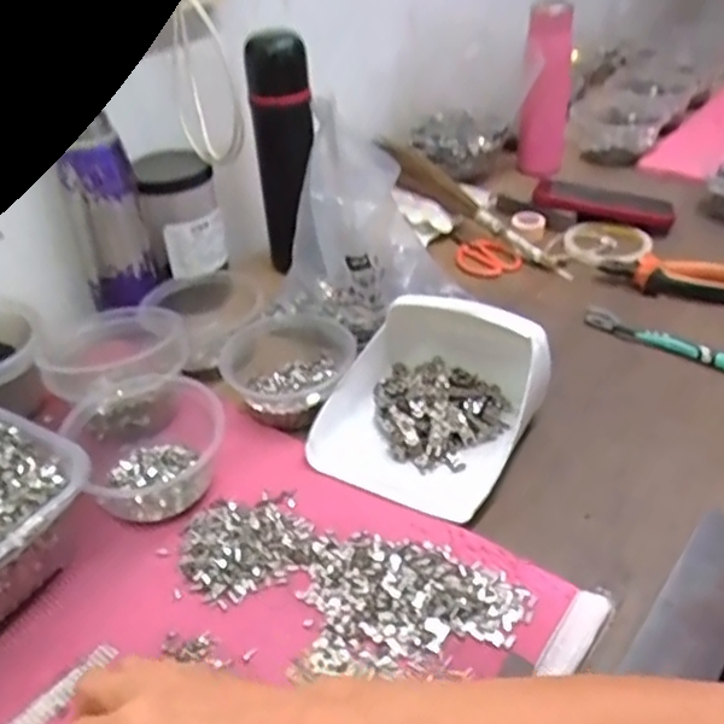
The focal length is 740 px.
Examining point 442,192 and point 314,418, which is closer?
point 314,418

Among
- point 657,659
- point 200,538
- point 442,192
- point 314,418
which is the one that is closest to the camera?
point 657,659

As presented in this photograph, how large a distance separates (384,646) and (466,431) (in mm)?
194

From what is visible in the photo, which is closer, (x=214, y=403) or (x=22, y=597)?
(x=22, y=597)

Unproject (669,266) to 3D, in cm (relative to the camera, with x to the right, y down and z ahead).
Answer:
(32.1, -10.0, 76.8)

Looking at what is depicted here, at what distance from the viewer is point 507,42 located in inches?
45.09

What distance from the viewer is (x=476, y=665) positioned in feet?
1.429

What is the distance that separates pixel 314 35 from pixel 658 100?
1.794 ft

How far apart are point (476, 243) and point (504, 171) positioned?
0.242 metres

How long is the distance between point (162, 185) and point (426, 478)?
395mm

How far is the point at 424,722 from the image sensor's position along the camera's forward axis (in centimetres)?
32.2

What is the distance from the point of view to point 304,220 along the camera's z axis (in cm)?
70.9

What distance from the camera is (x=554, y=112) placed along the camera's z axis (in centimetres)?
101.0

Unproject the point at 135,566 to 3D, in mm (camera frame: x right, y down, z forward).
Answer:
(-156, 141, 507)

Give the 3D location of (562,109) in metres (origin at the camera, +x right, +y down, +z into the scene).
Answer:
(0.276, -0.347, 1.010)

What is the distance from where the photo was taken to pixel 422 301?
612 millimetres

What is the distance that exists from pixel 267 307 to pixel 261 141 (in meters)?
0.172

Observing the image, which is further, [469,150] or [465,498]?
[469,150]

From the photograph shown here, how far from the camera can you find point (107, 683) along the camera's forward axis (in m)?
0.367

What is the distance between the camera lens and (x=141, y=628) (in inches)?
18.53

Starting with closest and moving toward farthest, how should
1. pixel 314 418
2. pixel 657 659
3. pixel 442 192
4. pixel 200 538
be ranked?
pixel 657 659 < pixel 200 538 < pixel 314 418 < pixel 442 192

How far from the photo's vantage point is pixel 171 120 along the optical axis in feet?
2.356

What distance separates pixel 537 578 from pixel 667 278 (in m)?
0.431
